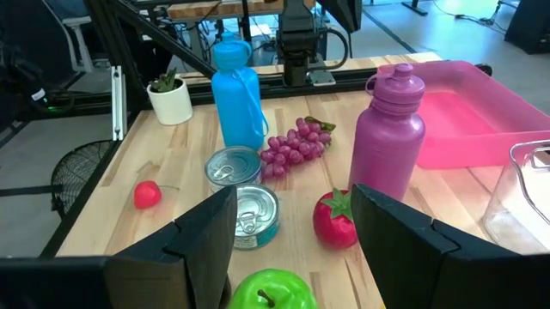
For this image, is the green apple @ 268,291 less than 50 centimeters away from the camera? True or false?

true

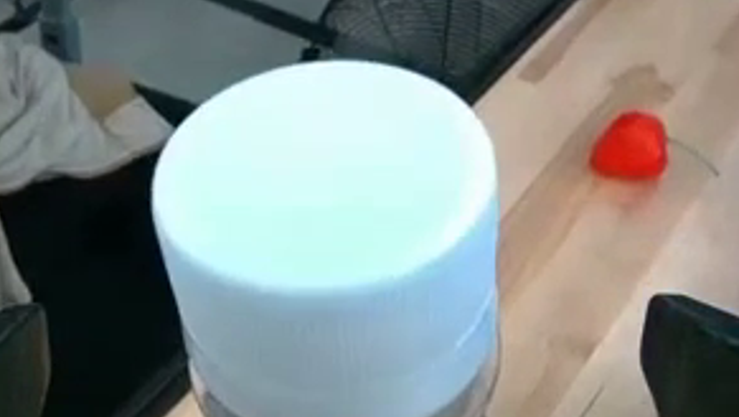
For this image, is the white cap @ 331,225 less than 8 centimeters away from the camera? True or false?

true

